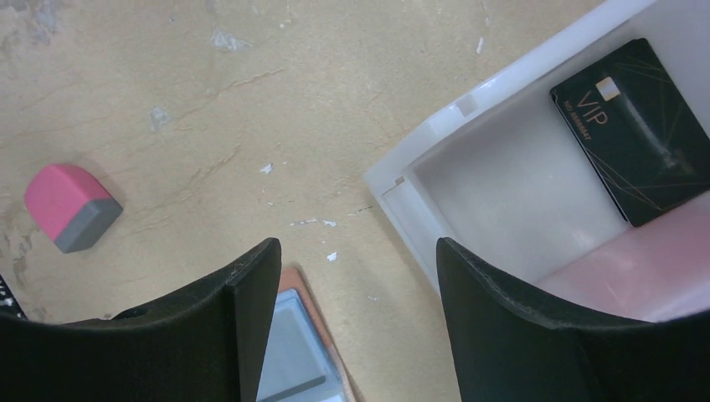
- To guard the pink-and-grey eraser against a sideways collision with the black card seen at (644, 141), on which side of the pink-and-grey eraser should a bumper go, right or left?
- right
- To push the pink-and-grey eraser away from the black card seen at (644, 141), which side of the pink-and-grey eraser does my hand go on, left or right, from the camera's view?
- right
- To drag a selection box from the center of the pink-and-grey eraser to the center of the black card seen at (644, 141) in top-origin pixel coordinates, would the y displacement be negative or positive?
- negative
